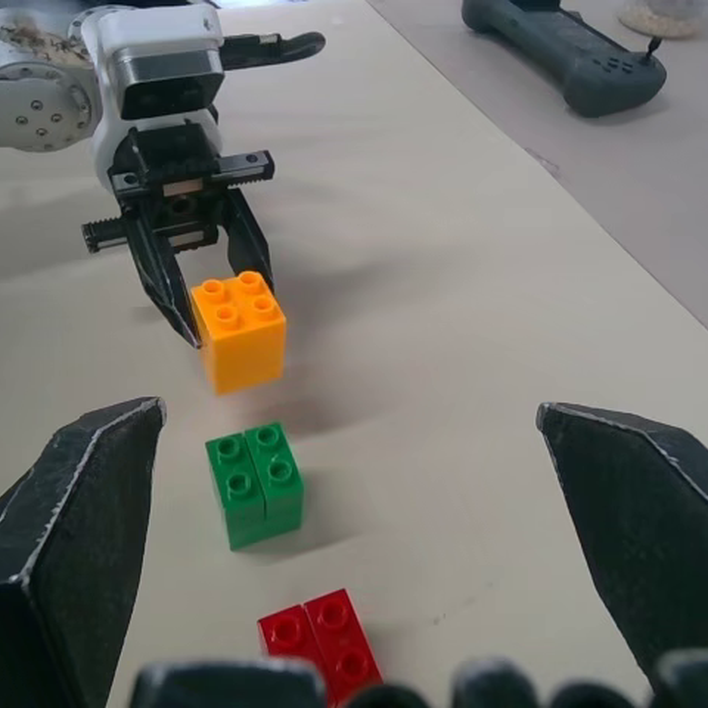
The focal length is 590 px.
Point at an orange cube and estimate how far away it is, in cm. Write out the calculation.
Pixel: (242, 323)
Edge pixels: (230, 280), (254, 385)
Span in the image = √((254 − 230)² + (385 − 280)²) = 108 px
True span ≈ 4.5 cm
Distance from the camera = focal length × true span ÷ span in the image = 590 × 4.5 ÷ 108 = 24.6 cm
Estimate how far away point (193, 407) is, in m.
0.275
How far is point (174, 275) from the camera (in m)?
0.257
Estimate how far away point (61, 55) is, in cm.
28.5
